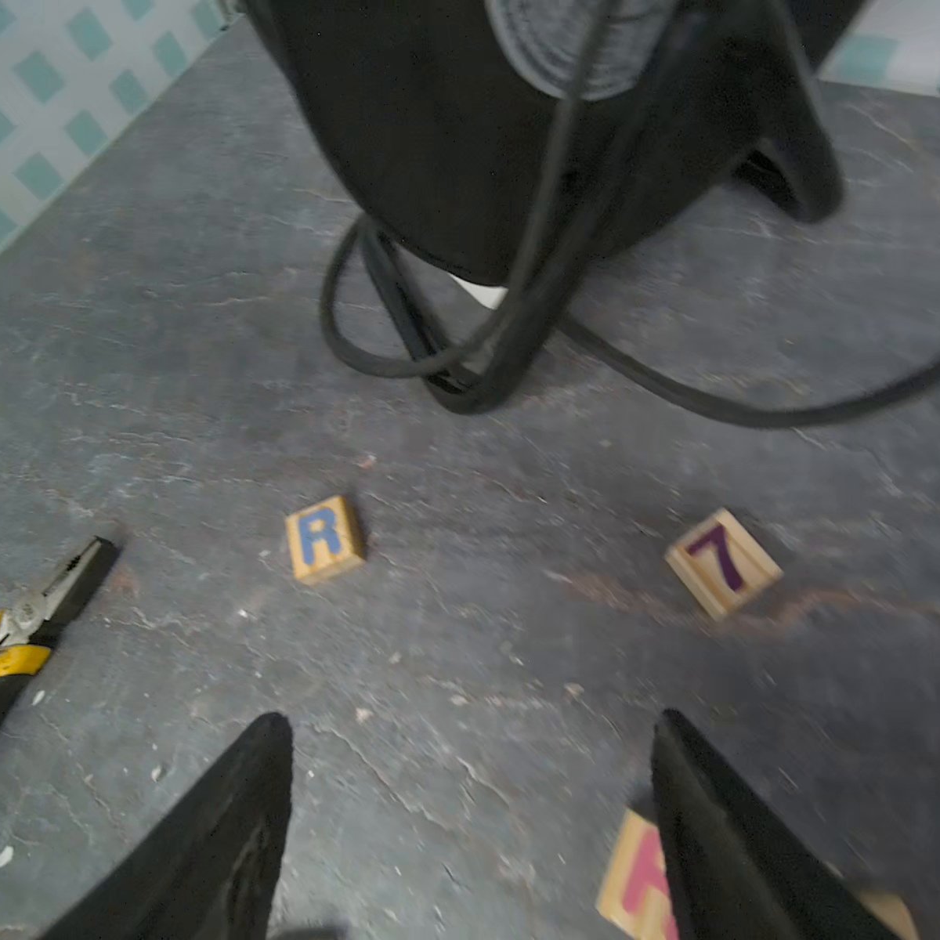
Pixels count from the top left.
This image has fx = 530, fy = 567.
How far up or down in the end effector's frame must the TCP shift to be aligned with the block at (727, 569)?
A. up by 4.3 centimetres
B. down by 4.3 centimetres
B.
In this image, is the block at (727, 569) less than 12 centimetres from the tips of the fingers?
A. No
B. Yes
A.
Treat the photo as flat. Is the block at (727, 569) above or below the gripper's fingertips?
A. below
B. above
B.
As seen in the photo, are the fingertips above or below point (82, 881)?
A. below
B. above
B.
